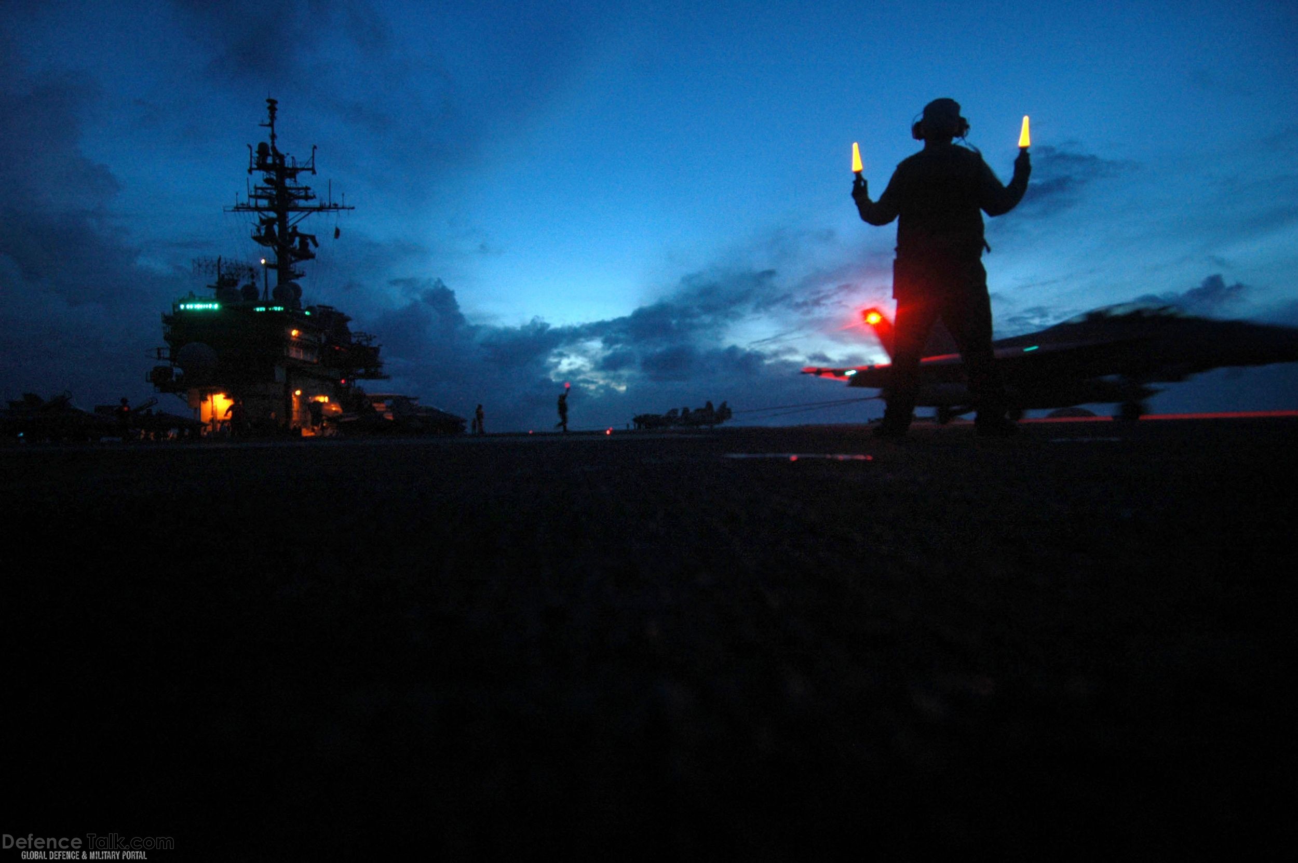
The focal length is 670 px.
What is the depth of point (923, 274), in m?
3.581
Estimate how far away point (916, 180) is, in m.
3.552
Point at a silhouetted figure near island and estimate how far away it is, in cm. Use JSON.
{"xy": [943, 260], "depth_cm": 351.1}
